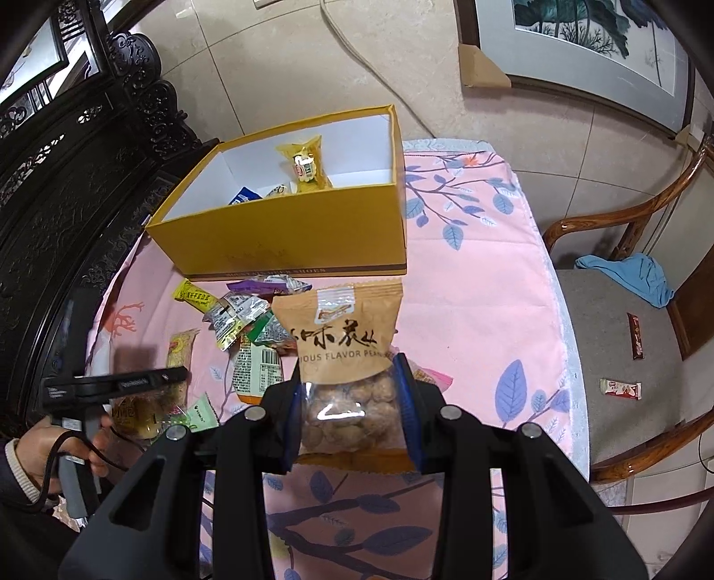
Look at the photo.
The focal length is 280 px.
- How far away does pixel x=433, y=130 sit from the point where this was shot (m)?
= 0.476
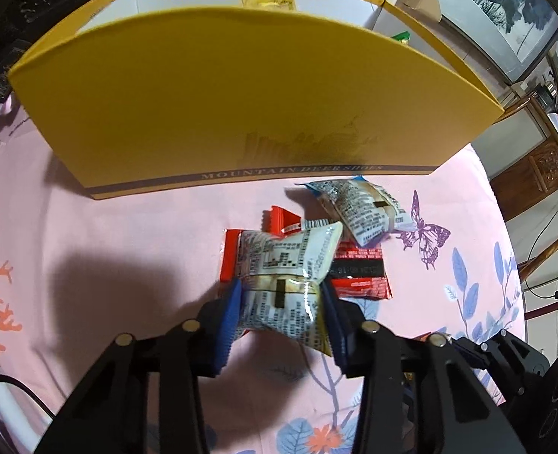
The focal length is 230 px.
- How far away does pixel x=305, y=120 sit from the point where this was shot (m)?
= 0.112
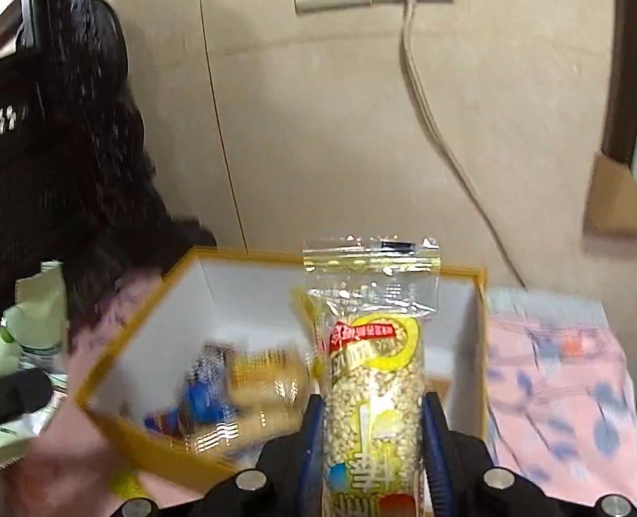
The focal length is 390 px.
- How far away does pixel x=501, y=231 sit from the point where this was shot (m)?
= 0.455
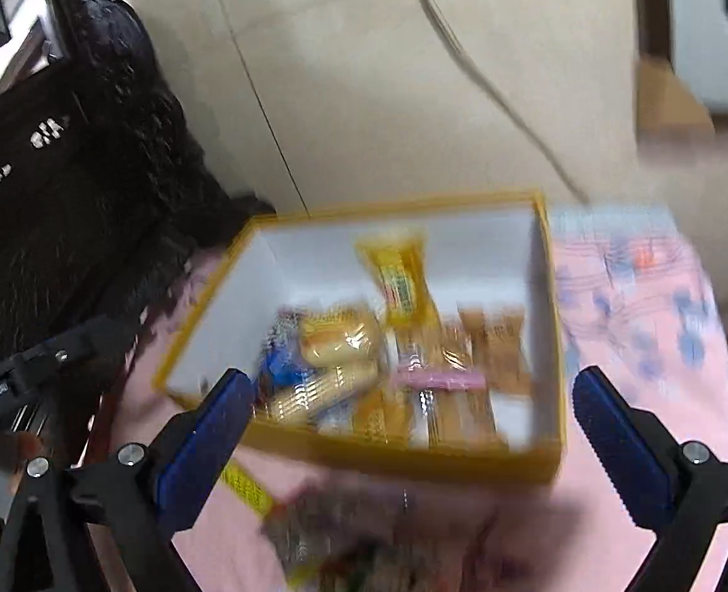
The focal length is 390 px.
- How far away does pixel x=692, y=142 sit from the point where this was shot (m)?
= 0.320
